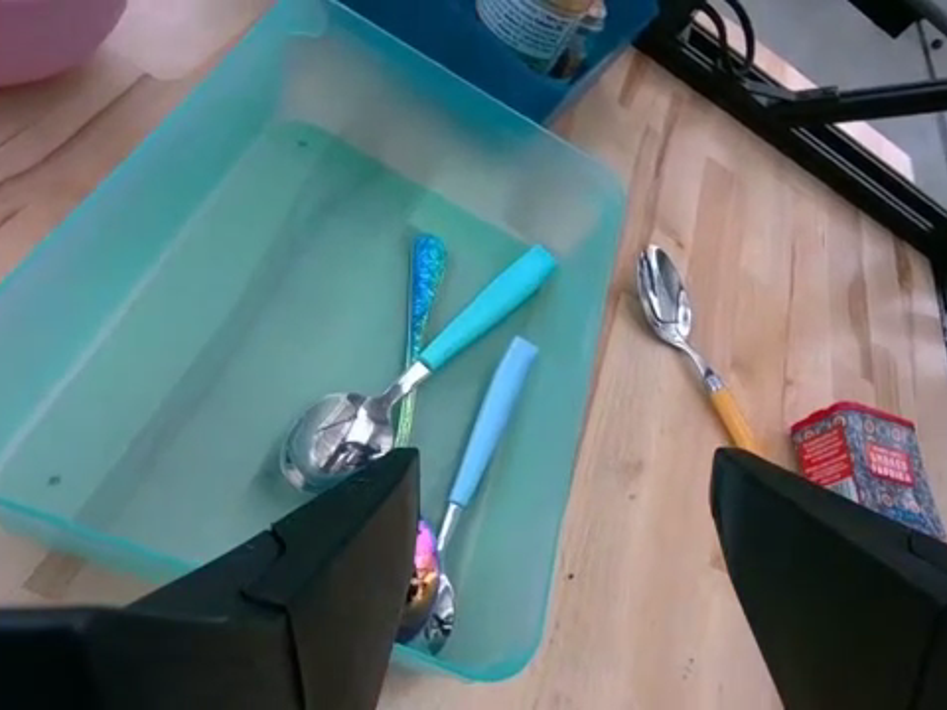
Align with the teal bin @ (x=93, y=413): left or right? Use a full sentence. Answer: The side of the gripper that the teal bin @ (x=93, y=413) is on is the left.
Align with the orange-handled metal spoon @ (x=661, y=292): left or right? Use a full sentence. Answer: The side of the gripper that the orange-handled metal spoon @ (x=661, y=292) is on is the right.
Align with the blue-handled utensil @ (x=342, y=430): left or right? Use a full sentence. Answer: The side of the gripper that the blue-handled utensil @ (x=342, y=430) is on is the left.
I need to line up with the smooth pale-blue utensil handle @ (x=517, y=283). How far sideways? Use a full sentence. Answer: The side-to-side move that centers the gripper on the smooth pale-blue utensil handle @ (x=517, y=283) is 0.3 inches left.
